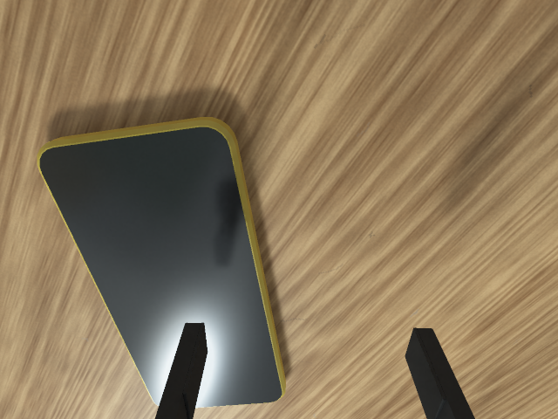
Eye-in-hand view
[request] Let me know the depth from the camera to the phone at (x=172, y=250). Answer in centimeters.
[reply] Roughly 14.2 centimeters.
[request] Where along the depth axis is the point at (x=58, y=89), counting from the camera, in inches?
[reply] I'd estimate 4.8 inches.
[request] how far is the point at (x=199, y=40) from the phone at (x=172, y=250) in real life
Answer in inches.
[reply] Roughly 3.1 inches in a straight line.
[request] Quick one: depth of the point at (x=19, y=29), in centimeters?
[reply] About 11.3 centimeters.
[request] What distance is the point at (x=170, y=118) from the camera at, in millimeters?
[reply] Roughly 125 millimeters.
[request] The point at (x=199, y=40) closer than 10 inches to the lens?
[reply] Yes.
